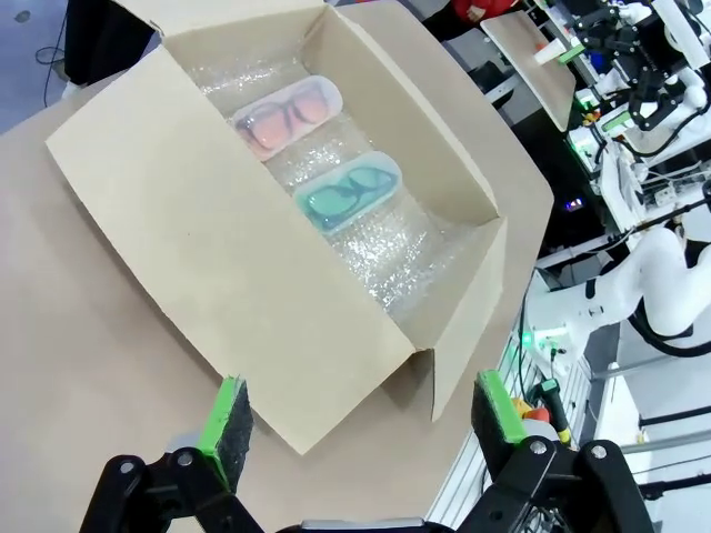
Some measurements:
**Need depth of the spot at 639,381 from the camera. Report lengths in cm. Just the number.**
247.5

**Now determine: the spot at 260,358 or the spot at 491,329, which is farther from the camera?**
spot at 491,329

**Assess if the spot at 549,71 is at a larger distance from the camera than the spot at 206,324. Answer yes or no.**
yes

